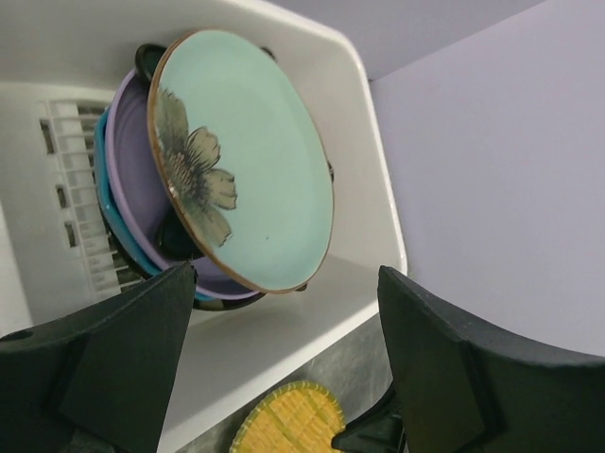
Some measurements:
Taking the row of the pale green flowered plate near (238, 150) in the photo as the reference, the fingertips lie below it.
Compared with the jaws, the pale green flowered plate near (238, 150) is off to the left.
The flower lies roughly 115 mm from the fingertips.
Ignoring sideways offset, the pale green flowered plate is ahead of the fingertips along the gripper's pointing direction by 140 mm.
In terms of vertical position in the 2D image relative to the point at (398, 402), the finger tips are further up.
